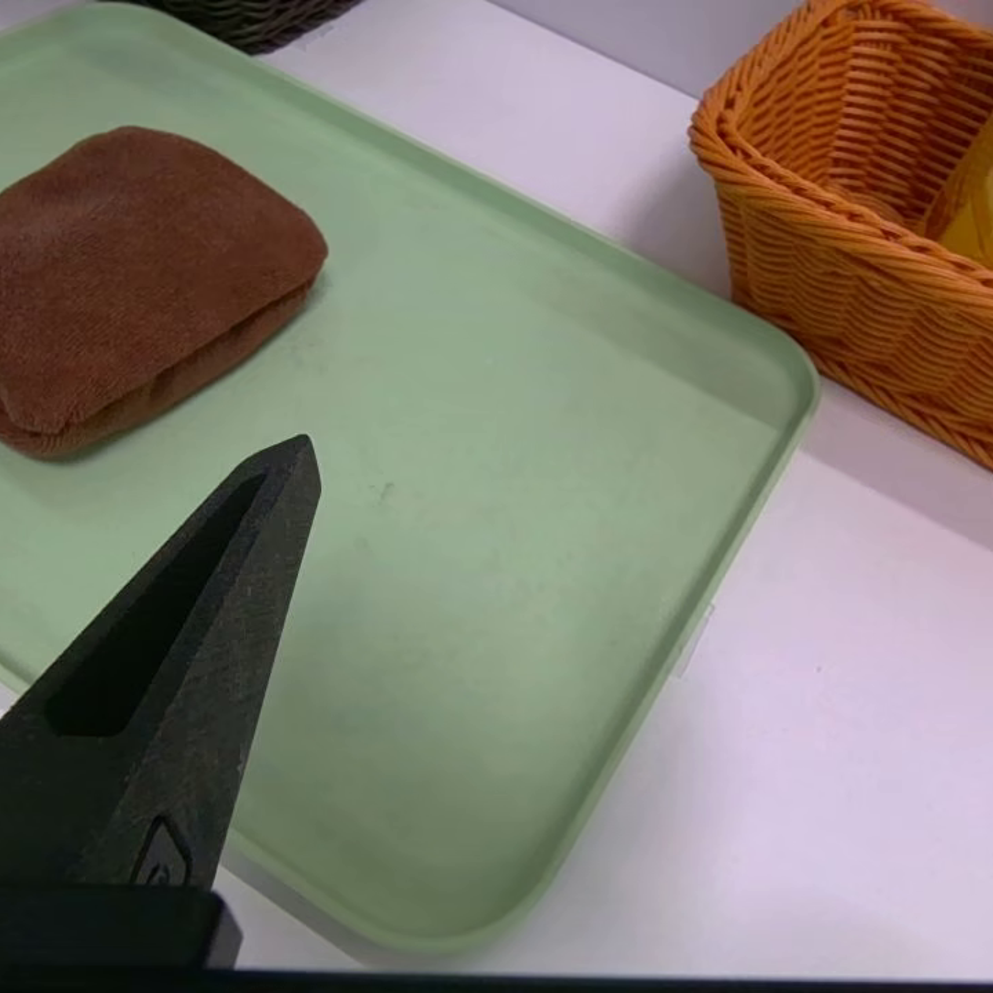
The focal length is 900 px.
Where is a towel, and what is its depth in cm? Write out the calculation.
Position in the image: (90, 282)
Edge pixels: (21, 180), (163, 412)
Size in pixels = √((163 - 21)² + (412 - 180)²) = 272 px
True size ≈ 8.4 cm
Depth = focal length · true size / size in pixels = 900 · 8.4 / 272 = 27.8 cm
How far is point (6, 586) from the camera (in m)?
0.251
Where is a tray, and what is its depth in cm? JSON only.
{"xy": [516, 455], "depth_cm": 31.2}
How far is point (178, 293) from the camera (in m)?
0.268
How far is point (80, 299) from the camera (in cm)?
25.1
